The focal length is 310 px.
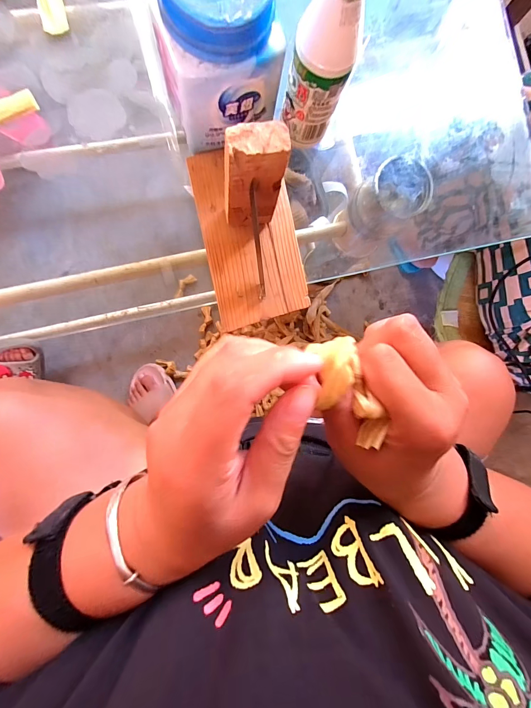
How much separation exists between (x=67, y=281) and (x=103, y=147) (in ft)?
0.544

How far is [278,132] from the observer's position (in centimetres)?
20.5

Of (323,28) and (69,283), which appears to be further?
(69,283)

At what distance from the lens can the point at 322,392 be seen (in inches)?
5.86

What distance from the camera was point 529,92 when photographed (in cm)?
38.2

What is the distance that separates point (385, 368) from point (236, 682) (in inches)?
6.48

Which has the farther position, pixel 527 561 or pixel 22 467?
pixel 22 467

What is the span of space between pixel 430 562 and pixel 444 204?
555 millimetres

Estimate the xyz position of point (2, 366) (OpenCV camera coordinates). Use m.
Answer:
(-0.499, 0.024, 0.595)

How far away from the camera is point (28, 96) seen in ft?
1.004

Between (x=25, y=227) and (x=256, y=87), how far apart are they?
71.0 centimetres

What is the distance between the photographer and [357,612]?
6.87 inches

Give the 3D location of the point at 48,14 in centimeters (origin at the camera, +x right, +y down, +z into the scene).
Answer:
(-21.6, -33.8, 31.2)

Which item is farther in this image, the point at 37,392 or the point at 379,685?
the point at 37,392

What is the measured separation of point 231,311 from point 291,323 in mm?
496

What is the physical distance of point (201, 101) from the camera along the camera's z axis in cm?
24.3

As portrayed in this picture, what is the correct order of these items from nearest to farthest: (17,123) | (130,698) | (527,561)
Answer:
(130,698), (527,561), (17,123)

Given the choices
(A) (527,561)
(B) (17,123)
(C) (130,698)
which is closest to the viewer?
(C) (130,698)

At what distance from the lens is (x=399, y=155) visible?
0.356m

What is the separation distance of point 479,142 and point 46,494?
0.634m

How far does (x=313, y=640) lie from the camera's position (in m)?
0.163

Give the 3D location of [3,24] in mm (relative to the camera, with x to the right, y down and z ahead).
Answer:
(-258, -324, 308)

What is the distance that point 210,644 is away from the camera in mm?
160
